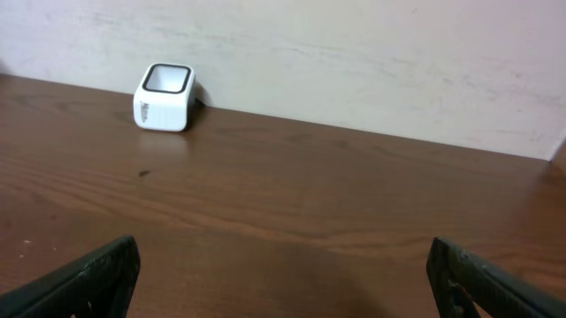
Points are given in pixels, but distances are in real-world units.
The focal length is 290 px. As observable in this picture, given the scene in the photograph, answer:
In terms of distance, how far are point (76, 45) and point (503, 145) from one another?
2.941 ft

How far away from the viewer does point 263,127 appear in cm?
54.9

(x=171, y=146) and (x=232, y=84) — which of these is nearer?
(x=171, y=146)

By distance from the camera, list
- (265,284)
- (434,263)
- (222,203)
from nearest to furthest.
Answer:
(434,263) → (265,284) → (222,203)

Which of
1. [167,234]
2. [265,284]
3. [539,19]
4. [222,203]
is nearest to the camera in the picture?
[265,284]

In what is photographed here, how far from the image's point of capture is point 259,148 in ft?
1.575

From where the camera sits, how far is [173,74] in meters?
0.500

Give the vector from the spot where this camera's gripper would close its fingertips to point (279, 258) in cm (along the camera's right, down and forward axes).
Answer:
(-0.1, 7.0, 20.3)

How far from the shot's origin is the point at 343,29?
1.646ft

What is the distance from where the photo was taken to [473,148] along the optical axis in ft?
1.936

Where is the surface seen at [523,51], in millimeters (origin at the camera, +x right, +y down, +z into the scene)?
(422, -184, 492)

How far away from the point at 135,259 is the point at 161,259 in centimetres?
20.8

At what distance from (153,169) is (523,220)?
52.9cm

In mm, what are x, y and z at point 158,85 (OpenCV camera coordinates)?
(-207, -124, 487)

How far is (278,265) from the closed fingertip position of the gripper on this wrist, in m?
0.209

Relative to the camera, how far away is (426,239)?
34.8 cm

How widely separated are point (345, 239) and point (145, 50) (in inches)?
20.47

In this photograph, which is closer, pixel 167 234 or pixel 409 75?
pixel 167 234

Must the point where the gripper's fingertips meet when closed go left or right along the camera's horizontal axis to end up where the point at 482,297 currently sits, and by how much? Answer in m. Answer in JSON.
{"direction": "right", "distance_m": 0.052}

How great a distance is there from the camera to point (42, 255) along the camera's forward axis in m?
0.265

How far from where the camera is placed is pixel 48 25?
564 mm

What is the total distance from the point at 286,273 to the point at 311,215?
0.094 m

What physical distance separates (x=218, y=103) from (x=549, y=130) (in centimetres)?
66.0

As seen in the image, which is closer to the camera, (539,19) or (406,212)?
(406,212)

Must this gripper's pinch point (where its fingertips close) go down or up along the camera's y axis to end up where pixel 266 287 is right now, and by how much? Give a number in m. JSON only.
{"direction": "down", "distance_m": 0.087}

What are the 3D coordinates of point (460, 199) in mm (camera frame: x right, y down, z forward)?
(273, 63, 432)

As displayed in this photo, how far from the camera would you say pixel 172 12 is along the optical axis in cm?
53.0
